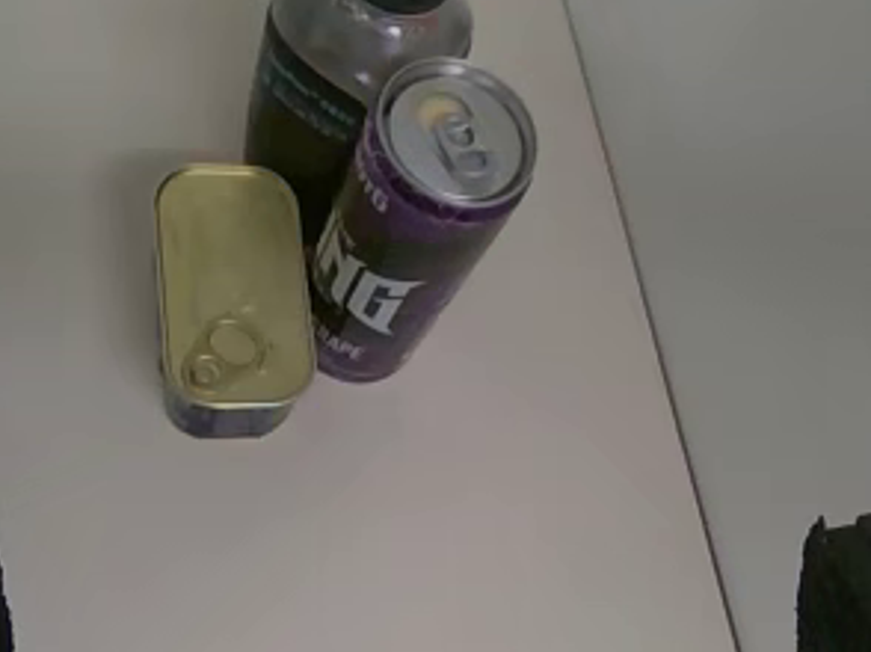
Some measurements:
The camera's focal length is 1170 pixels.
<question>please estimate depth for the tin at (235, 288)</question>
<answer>approx. 0.444 metres</answer>
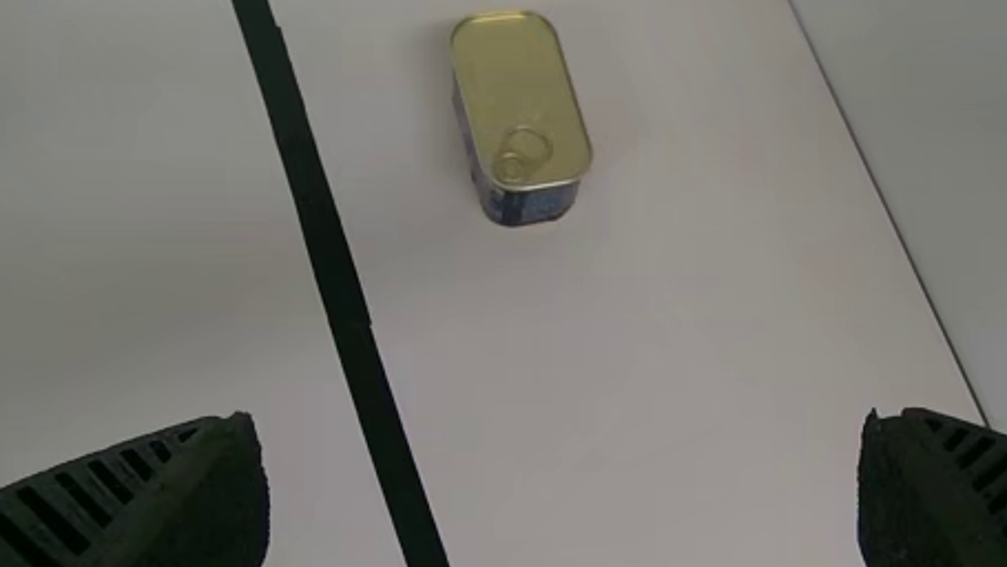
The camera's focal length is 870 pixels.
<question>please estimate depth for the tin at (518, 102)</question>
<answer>approx. 0.430 metres</answer>
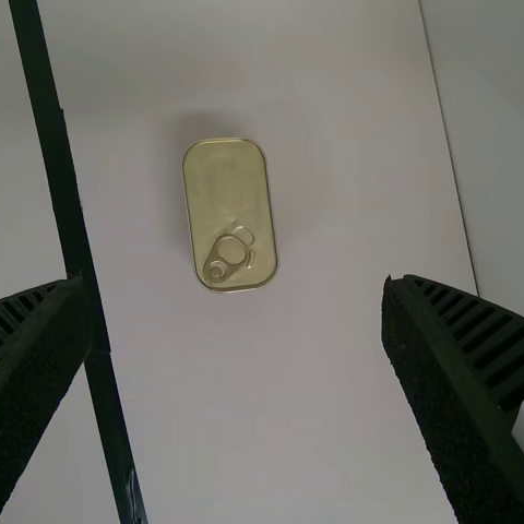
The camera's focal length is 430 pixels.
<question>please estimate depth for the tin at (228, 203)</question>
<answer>approx. 0.279 metres</answer>
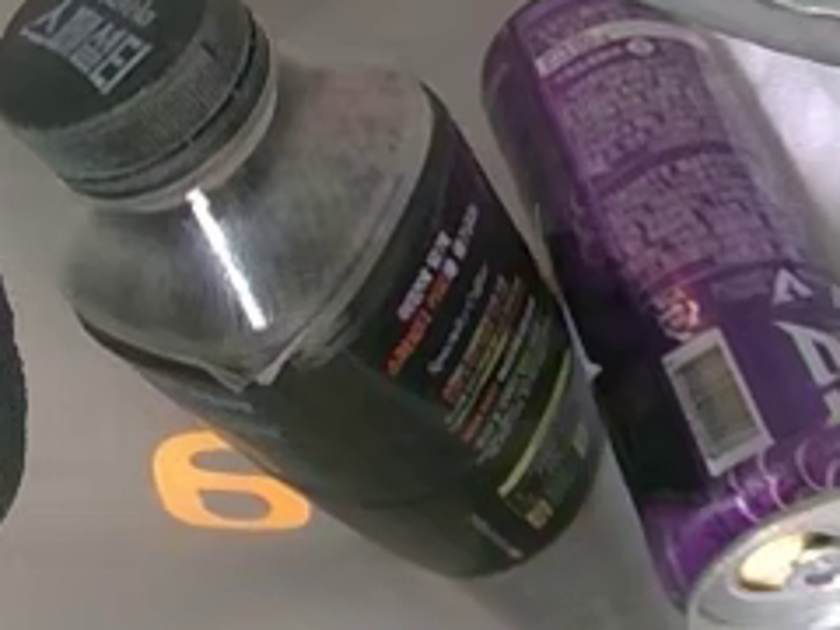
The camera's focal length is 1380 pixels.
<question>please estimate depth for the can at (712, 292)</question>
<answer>approx. 0.271 metres</answer>
